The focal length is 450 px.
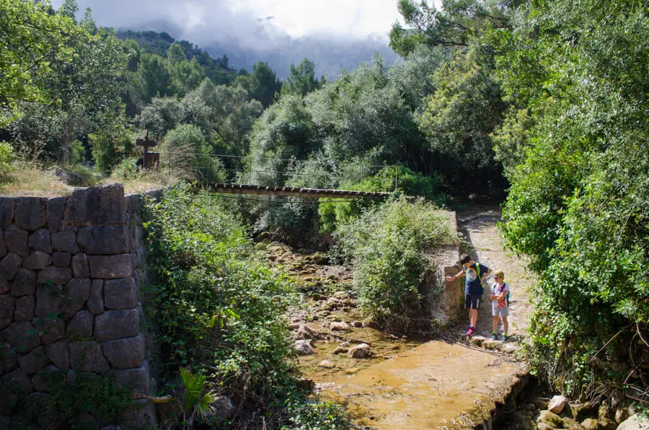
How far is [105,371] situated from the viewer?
16.1 feet

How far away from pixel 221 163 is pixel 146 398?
20.7 meters

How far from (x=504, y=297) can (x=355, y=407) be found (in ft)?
11.9

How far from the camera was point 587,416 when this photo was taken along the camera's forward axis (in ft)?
19.6

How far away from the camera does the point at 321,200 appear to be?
60.6 feet

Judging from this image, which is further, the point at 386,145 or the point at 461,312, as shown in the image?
the point at 386,145

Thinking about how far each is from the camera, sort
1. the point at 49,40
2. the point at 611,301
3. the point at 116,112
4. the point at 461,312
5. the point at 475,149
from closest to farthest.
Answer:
the point at 611,301 → the point at 461,312 → the point at 49,40 → the point at 475,149 → the point at 116,112

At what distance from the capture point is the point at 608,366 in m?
5.89

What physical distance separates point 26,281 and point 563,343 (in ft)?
22.6

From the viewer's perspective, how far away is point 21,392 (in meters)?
4.82

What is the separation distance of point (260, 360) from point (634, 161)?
5.10 meters

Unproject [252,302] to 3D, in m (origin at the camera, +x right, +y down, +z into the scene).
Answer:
(-1.03, 1.25, 6.48)

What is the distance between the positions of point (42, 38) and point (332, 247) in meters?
9.87

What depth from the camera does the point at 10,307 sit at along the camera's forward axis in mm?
4883

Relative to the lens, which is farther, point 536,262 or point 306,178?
point 306,178

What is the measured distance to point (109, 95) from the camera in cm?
2102

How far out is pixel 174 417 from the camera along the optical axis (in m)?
5.10

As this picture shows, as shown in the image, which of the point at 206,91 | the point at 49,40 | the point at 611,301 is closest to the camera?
the point at 611,301

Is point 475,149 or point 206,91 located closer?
point 475,149

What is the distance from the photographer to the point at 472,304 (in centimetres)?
859

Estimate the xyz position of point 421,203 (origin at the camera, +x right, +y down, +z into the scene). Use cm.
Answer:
(291, -34, 1366)

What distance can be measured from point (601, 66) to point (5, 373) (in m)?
8.39

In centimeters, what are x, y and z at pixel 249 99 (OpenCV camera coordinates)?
(-782, -1193, 4716)
